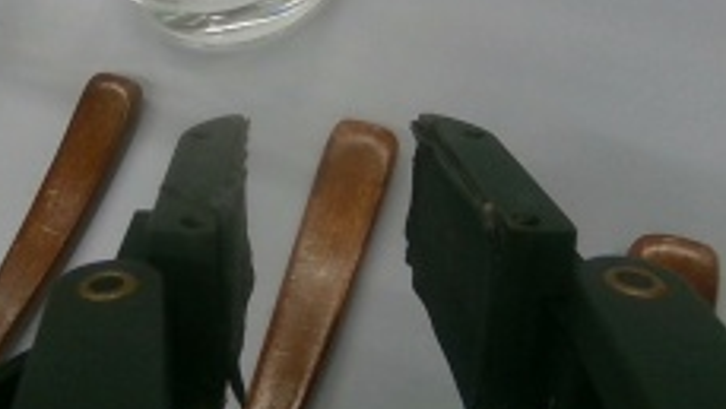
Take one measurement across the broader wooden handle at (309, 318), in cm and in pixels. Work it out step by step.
Actual size ≈ 1.2 cm
Edge pixels: (275, 307), (333, 326)
Apparent size = √((333 − 275)² + (326 − 307)²) = 61 px
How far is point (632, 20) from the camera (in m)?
0.162
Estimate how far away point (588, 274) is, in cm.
7.0
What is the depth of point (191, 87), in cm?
17.8
